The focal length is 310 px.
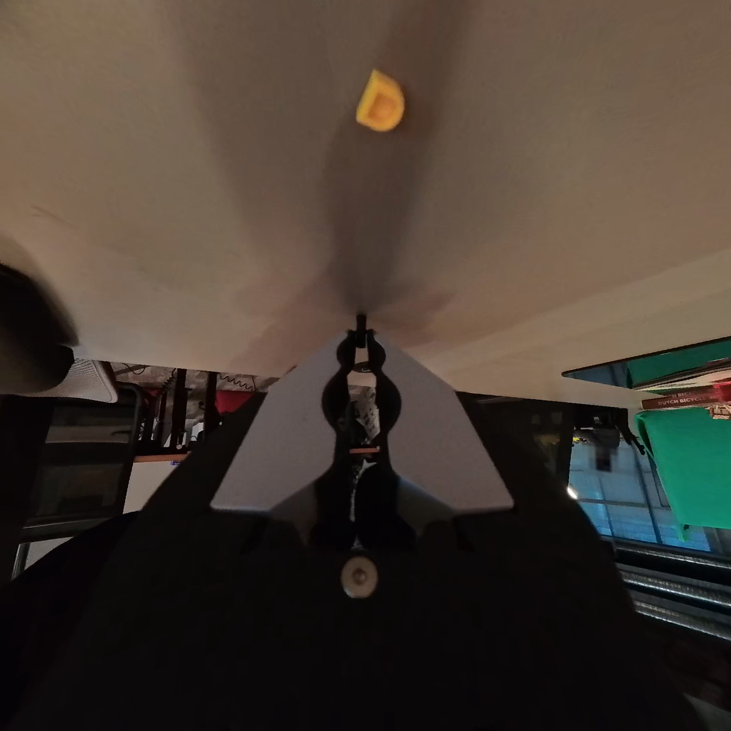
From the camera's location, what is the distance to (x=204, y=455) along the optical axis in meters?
0.07

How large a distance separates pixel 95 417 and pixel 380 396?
190.1 cm

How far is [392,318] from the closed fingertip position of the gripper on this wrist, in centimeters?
1.9

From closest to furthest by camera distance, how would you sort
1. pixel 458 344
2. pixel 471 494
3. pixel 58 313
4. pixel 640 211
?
pixel 471 494
pixel 640 211
pixel 58 313
pixel 458 344

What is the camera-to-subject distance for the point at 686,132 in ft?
0.23

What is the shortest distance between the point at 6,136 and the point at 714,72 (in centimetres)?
14.2

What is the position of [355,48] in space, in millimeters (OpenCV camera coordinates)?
(-2, -55, 53)

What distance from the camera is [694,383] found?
38.2 centimetres

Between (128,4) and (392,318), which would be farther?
(392,318)

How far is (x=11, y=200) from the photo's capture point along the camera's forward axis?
0.08m

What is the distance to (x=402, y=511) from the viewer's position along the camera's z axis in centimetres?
7.2

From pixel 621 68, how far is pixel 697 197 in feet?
0.19

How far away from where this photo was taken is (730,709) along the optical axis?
277.7 cm

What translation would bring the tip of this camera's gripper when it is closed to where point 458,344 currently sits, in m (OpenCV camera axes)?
(0.064, 0.001, 0.055)

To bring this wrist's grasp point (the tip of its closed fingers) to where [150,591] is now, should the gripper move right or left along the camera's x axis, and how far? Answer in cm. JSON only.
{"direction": "left", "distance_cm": 3.5}

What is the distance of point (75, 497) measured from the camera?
138.5 centimetres

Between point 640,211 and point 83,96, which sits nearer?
point 83,96

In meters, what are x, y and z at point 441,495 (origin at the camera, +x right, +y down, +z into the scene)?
(0.016, 0.028, 0.066)

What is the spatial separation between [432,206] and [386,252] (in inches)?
0.93

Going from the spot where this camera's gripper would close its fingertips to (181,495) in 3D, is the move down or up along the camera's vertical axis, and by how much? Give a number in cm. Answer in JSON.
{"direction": "down", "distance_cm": 4.3}

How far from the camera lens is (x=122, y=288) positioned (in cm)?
12.1

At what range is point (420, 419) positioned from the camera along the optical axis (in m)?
0.09

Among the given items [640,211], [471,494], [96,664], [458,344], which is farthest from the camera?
[458,344]

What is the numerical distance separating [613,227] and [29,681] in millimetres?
407

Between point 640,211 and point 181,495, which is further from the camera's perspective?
point 640,211

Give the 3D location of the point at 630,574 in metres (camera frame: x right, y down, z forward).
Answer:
(3.867, 3.045, 4.473)

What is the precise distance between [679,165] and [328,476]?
0.12 m
